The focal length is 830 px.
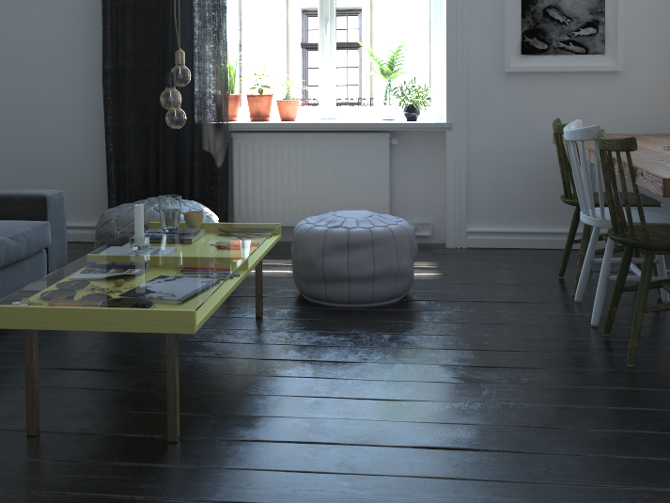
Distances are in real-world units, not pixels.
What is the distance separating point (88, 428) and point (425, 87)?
3.30 metres

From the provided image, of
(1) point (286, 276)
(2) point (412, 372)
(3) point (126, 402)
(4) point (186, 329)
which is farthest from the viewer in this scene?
(1) point (286, 276)

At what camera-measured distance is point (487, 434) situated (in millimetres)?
2514

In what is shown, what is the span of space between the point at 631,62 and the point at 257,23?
2.43 metres

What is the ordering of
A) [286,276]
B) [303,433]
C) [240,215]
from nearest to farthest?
[303,433] → [286,276] → [240,215]

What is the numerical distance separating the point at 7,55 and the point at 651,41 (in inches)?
158

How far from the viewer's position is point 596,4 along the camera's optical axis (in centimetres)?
477

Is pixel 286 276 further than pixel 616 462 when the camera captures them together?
Yes

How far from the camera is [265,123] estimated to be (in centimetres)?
509

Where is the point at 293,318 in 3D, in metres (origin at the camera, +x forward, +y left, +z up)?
(3.70, 0.18, -0.28)

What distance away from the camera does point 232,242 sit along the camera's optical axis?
9.15 metres

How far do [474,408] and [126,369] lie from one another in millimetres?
1237

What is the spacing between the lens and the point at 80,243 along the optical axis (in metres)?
5.38

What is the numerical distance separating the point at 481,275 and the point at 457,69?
4.30 ft

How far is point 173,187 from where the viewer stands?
203 inches

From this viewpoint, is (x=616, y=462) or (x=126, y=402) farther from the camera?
(x=126, y=402)

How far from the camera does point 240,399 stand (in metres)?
2.79

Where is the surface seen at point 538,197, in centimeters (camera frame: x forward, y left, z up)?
(504, -124, 33)

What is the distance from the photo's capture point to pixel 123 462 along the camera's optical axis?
93.0 inches

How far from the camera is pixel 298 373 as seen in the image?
3.02 metres

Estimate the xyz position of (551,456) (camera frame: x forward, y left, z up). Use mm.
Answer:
(2387, -590, -551)

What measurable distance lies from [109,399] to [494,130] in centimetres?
302

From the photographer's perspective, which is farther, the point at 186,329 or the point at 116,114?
the point at 116,114
